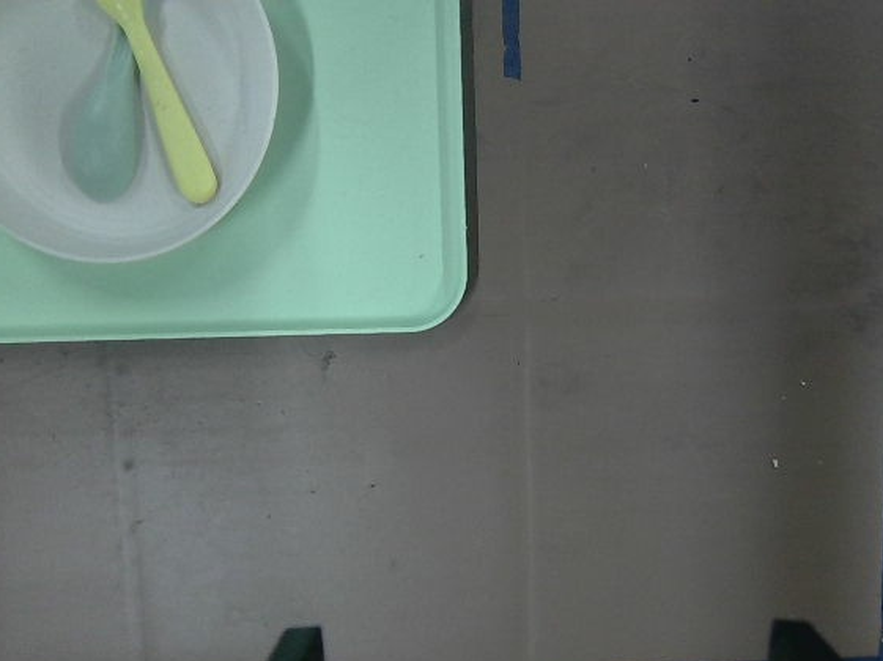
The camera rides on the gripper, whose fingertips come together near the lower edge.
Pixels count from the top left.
Question: Is the plate at 46,48 still farther away than 500 millimetres along the line the tool tip is pointing? Return JSON.
Answer: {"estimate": false}

Question: how far to the spoon at 101,126 from the fingertips
(Unit: millimeters) Return JSON.
Answer: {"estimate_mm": 412}

Question: Lateral shift needed to align the end effector with the plate at 46,48, in millimeters? Return JSON. Use signs: + is left.
Answer: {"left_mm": 269}

